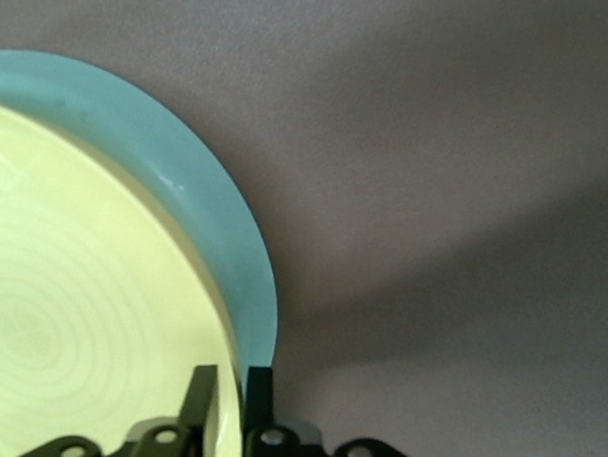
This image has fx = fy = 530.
**What distance is the yellow plate near (10, 314) from the camera at? Roughly is fine.**
around 200 millimeters

**How far away from the viewer does the green plate near (187, 181) sit? Roughly is fine.**
around 177 millimeters

**Relative to the camera, is the spot at pixel (359, 448) farther off than the spot at pixel (544, 363)?**
no

**Need to know if the spot at pixel (423, 40) is further from the camera than the spot at pixel (343, 418).**
no

**From the camera's point of view, is the spot at pixel (36, 352) or the spot at pixel (370, 162) farther away?**
the spot at pixel (36, 352)

**Is the spot at pixel (400, 166) out past 400 millimeters from the camera?**
no

